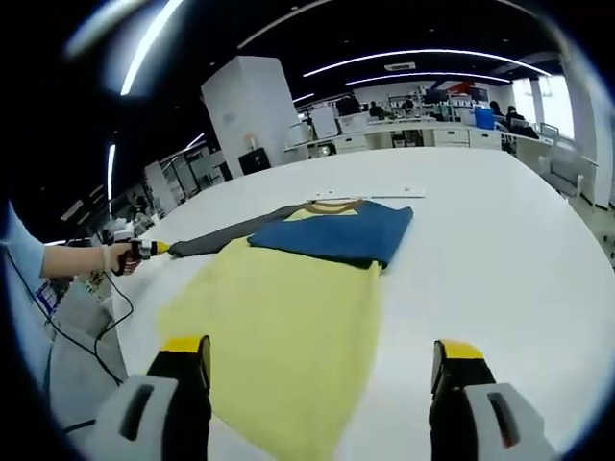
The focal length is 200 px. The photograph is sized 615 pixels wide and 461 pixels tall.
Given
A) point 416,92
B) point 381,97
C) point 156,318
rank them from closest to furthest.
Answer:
point 156,318 < point 416,92 < point 381,97

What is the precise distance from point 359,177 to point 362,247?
0.357 meters

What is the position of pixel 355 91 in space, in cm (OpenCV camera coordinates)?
(110.5, -451.8, 468.3)

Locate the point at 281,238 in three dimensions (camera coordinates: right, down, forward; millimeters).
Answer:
(-67, -10, 366)

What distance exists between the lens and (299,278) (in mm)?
256

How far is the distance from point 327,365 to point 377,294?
9.3 centimetres

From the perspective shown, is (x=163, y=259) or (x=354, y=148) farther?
(x=354, y=148)

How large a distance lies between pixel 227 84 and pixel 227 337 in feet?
11.322

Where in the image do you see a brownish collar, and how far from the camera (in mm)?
[334, 206], 434 mm

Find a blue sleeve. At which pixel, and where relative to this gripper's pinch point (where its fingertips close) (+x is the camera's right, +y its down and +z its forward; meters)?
(336, 233), offset (0.020, -0.072, 0.198)

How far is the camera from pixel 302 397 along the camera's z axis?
0.442 ft

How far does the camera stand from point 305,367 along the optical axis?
15.8 cm

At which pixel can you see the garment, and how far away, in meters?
[288,327], 0.199 meters

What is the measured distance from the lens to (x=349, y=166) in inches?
27.43

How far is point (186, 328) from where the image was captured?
23.7cm

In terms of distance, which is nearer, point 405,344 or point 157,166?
point 405,344

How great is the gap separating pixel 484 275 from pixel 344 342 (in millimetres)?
184

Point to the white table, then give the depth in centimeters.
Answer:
[480,250], 21.3 centimeters

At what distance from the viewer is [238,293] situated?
266 mm

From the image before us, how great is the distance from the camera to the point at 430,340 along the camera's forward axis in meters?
0.150

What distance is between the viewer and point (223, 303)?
258 mm
